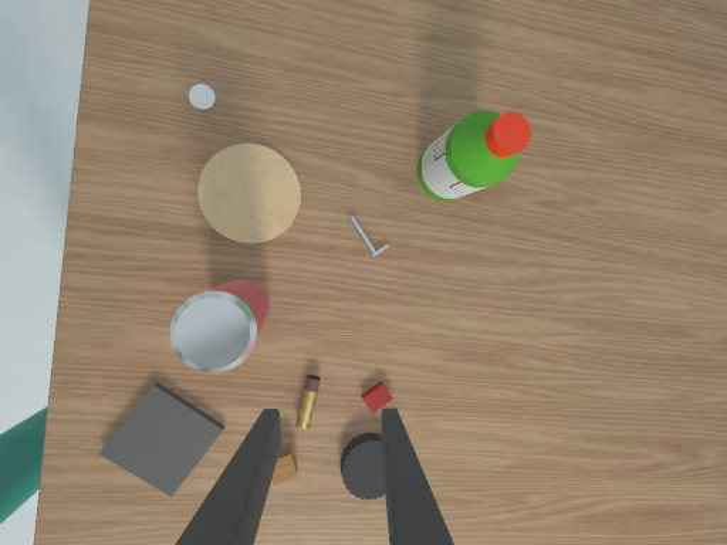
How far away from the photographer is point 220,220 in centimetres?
36.2

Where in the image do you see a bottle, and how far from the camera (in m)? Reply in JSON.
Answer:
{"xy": [473, 153], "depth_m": 0.299}

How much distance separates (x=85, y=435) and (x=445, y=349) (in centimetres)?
35.6

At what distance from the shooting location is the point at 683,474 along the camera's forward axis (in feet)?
1.556

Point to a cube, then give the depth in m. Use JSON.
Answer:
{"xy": [286, 466], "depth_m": 0.362}

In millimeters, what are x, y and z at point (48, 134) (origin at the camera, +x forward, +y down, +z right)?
(948, -345, -783)

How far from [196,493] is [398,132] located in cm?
41.1

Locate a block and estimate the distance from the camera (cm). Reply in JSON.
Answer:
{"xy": [376, 396], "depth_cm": 38.9}

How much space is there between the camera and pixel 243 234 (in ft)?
1.200

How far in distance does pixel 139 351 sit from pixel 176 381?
44 mm

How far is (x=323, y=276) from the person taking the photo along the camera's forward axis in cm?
38.5

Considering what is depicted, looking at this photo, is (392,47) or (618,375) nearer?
(392,47)

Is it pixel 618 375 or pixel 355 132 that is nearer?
pixel 355 132

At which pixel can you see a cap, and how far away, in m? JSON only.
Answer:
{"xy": [364, 467], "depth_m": 0.381}

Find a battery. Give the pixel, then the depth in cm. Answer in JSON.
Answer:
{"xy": [307, 402], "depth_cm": 37.3}

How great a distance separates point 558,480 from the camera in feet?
1.453

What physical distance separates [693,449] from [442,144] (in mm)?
499

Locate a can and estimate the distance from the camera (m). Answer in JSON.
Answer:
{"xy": [219, 325], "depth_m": 0.241}

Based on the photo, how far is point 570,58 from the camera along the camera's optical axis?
0.424 m

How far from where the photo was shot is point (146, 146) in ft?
1.153

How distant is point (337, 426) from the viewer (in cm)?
39.4

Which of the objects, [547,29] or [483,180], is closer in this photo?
[483,180]

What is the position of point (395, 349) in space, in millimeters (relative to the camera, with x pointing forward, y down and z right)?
(401, 82, 34)
